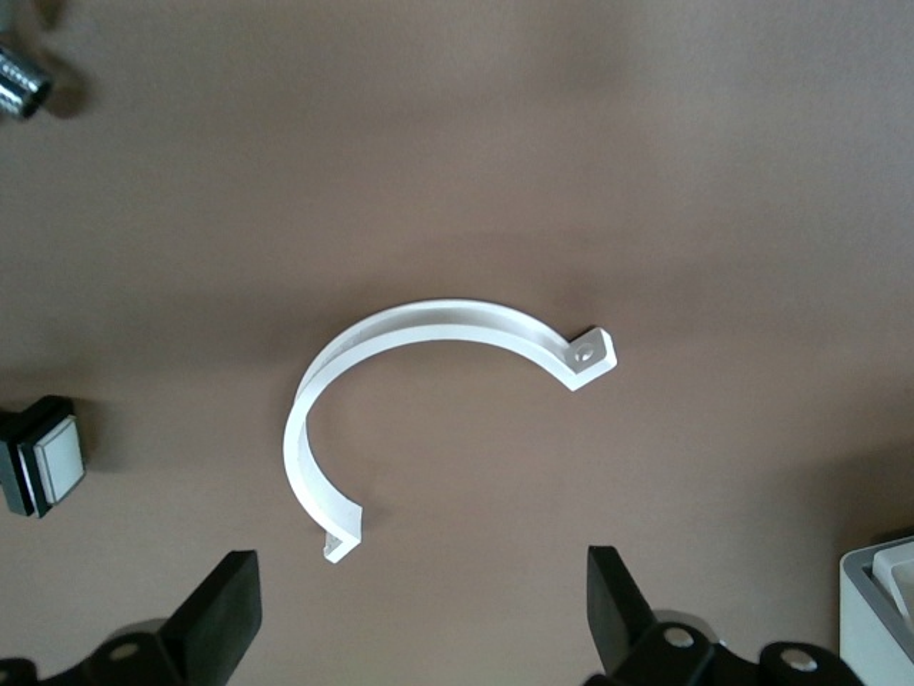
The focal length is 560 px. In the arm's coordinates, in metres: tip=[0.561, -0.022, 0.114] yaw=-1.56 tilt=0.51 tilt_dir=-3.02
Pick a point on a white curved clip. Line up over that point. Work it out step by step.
White curved clip: at (430, 319)
Spot straight below the gripper: (421, 336)
Error right in the image: about 0.004 m
Error up in the image: about 0.017 m
Image right, in the arm's axes = (cos(yaw), sin(yaw)) = (cos(-1.56), sin(-1.56)) = (0.011, -1.000)
Image up, in the arm's axes = (-sin(yaw), cos(yaw)) = (1.000, 0.011)
Move = error right * image right + error up * image up = 0.004 * (0.011, -1.000) + 0.017 * (1.000, 0.011) = (0.017, -0.004) m
New position = tip + move = (0.561, -0.022) + (0.017, -0.004) = (0.578, -0.026) m
Length of the move = sqrt(0.017^2 + (-0.004)^2) = 0.017 m
Lined up to begin with (within 0.02 m)? 0.017 < 0.02, so yes
